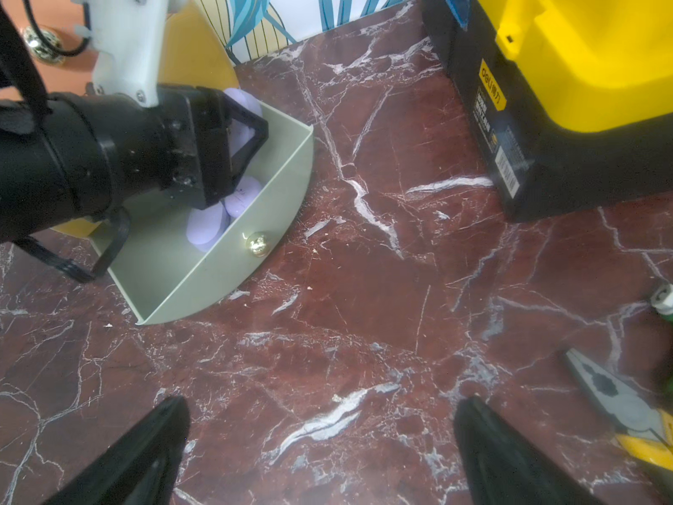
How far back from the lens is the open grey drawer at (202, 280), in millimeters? Estimated at 243 mm.
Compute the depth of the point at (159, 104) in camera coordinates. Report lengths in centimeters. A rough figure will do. The camera is 16 cm from the point at (159, 104).
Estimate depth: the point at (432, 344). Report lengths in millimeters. Approximately 256 mm.
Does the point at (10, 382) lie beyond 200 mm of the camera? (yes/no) yes
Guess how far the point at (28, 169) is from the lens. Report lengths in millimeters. Looks like 114 mm.
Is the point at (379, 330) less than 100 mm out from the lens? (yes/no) no
